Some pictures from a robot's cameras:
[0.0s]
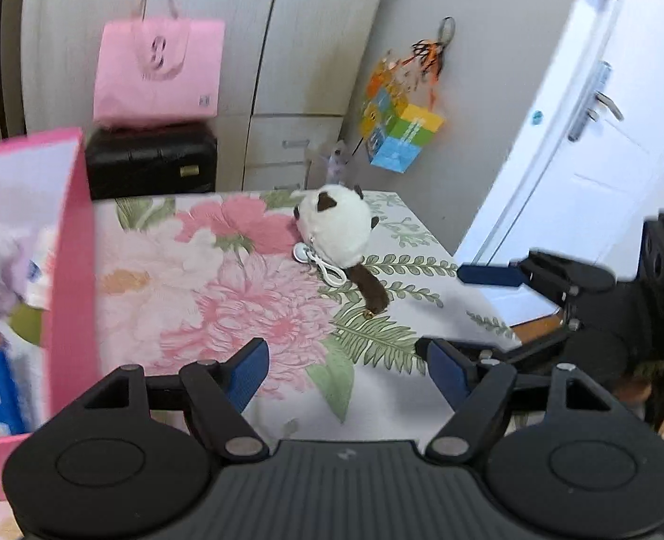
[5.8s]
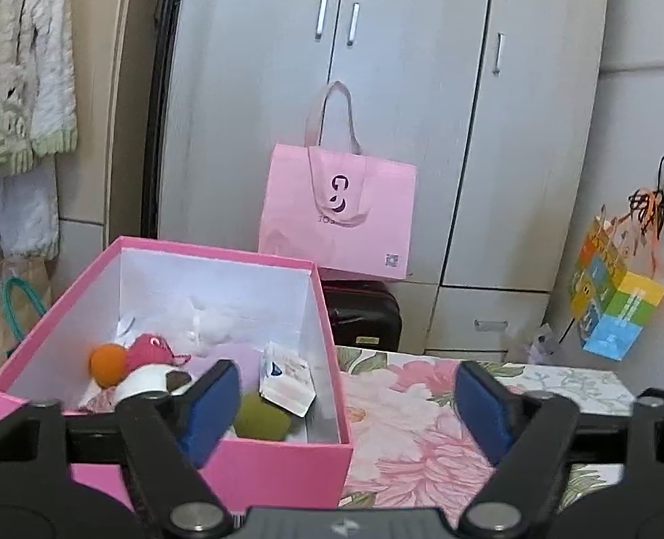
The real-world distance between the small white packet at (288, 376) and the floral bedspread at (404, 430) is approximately 13.2 cm.
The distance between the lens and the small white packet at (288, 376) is 38.6 cm.
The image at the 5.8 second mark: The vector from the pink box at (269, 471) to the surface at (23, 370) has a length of 16.4 cm.
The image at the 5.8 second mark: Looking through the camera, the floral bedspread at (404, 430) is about 44.2 cm away.
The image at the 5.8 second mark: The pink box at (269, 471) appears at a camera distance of 24.3 cm.
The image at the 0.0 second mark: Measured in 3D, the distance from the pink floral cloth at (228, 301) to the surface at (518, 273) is 24.4 cm.
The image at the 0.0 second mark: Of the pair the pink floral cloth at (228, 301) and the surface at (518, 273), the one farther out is the pink floral cloth at (228, 301).
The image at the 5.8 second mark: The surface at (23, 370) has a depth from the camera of 26.6 cm.
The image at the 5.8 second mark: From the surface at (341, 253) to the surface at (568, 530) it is 98.7 cm.
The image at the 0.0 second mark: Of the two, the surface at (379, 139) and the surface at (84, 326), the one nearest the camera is the surface at (84, 326).
